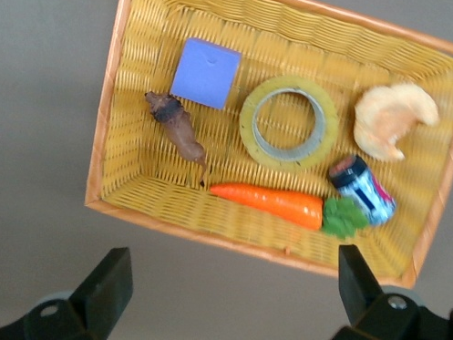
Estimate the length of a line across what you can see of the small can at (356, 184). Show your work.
Real size ≈ 8.8 cm
Edge pixels: (339, 161), (386, 222)
Size in pixels = √((386 − 339)² + (222 − 161)²) = 77 px
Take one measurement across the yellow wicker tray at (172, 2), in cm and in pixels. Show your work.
Real size ≈ 28.7 cm
Edge pixels: (239, 251), (311, 0)
Size in pixels = √((311 − 239)² + (251 − 0)²) = 261 px
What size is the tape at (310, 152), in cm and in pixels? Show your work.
Real size ≈ 11.0 cm
Edge pixels: (240, 123), (337, 123)
Size in pixels = 337 − 240 = 97 px
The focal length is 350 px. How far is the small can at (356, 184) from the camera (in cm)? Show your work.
Distance from the camera = focal length × real size ÷ size in pixels = 350 × 8.8 ÷ 77 = 40.0 cm
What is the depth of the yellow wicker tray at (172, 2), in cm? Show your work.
Distance from the camera = focal length × real size ÷ size in pixels = 350 × 28.7 ÷ 261 = 38.5 cm
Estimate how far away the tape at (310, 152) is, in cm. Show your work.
Distance from the camera = focal length × real size ÷ size in pixels = 350 × 11.0 ÷ 97 = 39.7 cm
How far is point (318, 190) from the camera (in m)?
0.455
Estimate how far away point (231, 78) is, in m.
0.383
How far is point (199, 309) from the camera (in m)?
0.473
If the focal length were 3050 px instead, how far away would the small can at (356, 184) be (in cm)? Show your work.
Distance from the camera = focal length × real size ÷ size in pixels = 3050 × 8.8 ÷ 77 = 348.6 cm
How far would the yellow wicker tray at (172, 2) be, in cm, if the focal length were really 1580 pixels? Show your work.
Distance from the camera = focal length × real size ÷ size in pixels = 1580 × 28.7 ÷ 261 = 173.7 cm
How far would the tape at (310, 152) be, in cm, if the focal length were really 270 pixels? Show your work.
Distance from the camera = focal length × real size ÷ size in pixels = 270 × 11.0 ÷ 97 = 30.6 cm
